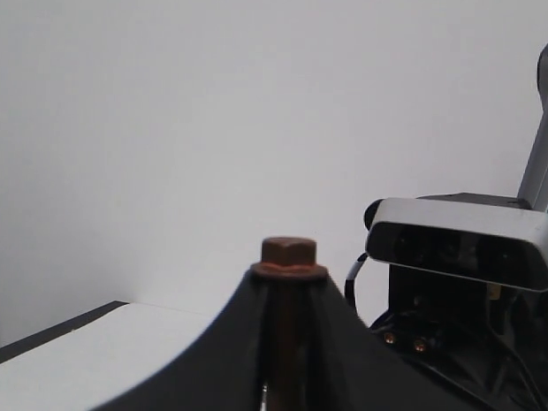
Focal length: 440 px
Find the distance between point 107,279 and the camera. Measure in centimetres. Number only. 89.9
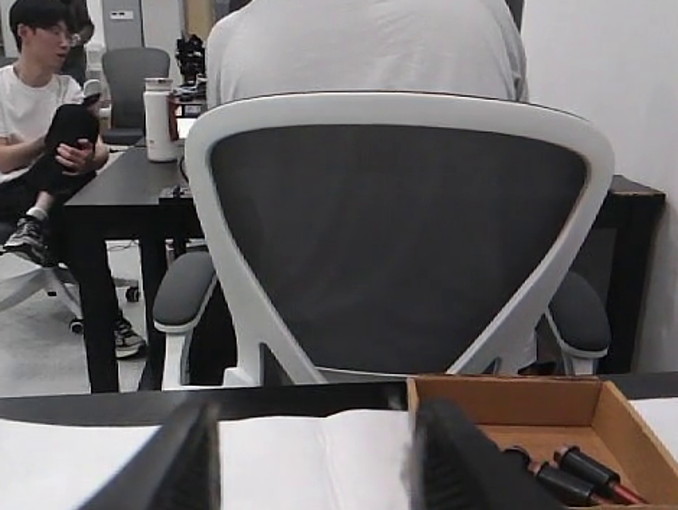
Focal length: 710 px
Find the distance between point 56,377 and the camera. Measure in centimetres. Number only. 221.0
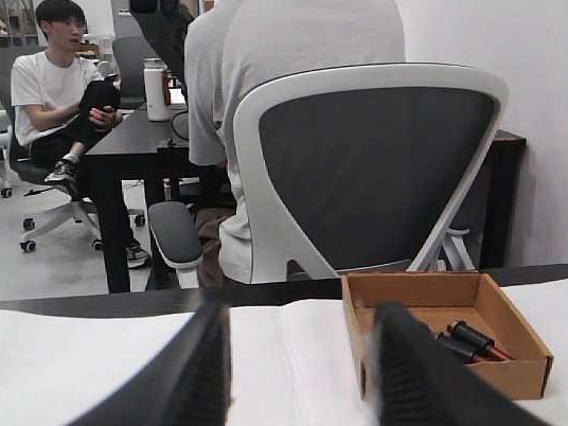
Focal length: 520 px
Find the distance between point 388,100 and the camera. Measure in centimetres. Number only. 70.8
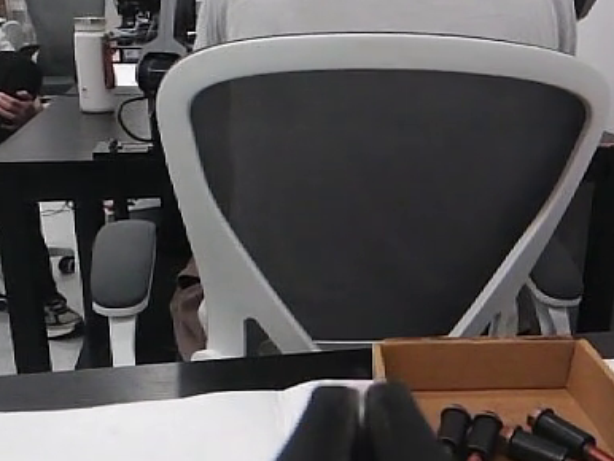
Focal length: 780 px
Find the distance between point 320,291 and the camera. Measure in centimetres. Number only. 81.1
